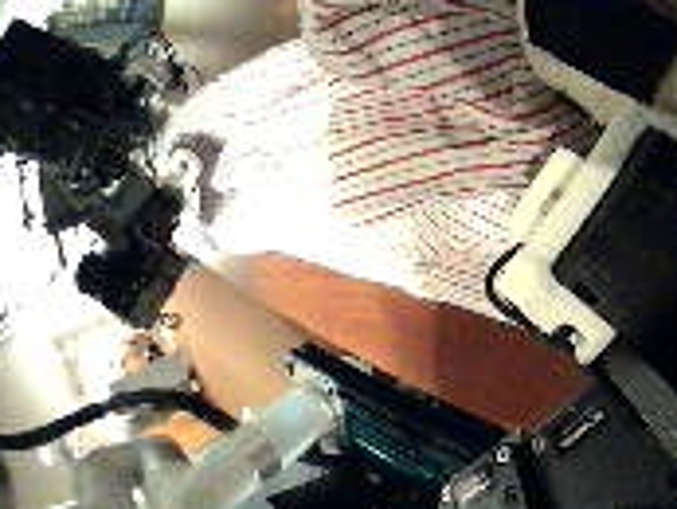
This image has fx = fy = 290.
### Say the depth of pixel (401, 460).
15 inches

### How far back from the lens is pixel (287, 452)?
15 inches

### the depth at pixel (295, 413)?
17 inches

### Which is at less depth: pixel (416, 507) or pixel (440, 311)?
pixel (440, 311)

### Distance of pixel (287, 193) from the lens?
11 inches

